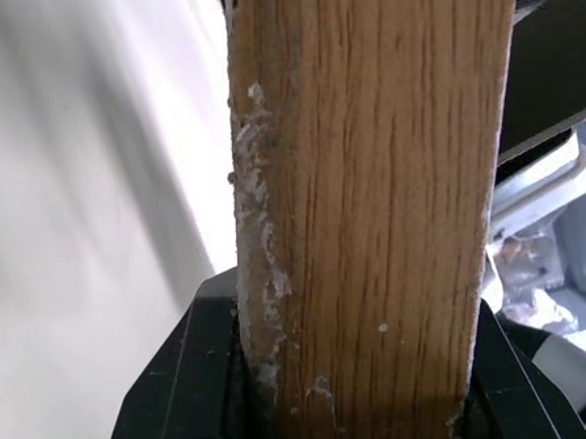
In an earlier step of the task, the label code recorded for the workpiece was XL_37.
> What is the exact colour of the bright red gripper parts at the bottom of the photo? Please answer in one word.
Black
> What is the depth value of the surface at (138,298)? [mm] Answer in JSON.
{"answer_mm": 240}
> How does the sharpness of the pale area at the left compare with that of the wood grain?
It is blurrier
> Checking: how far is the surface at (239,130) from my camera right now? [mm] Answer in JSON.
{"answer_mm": 58}
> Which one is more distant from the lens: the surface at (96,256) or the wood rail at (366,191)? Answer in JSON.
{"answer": "surface at (96,256)"}
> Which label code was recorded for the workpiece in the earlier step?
XL_37
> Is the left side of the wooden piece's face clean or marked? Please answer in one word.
Marked
